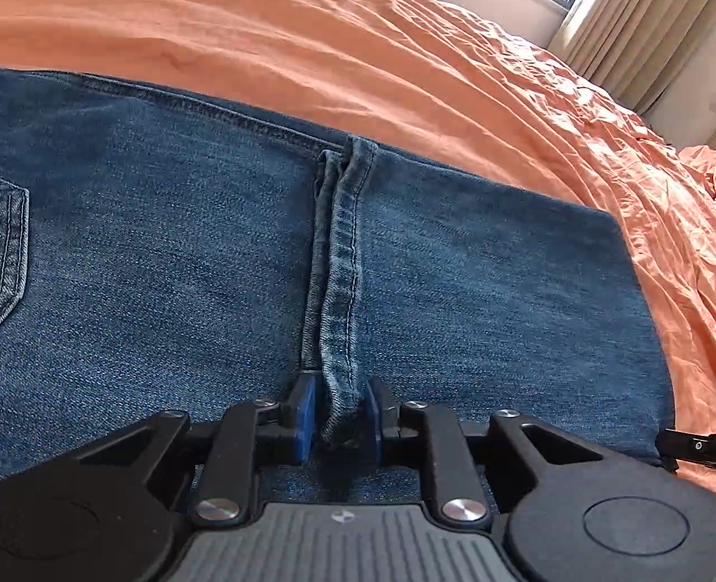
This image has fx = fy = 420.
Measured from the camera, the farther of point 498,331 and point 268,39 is point 268,39.
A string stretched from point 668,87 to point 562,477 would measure 2143 millimeters.
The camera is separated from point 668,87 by 1358 millimeters.
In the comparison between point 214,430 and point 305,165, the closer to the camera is point 214,430.
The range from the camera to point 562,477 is 65 millimeters.
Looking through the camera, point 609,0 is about 1102 millimeters away.
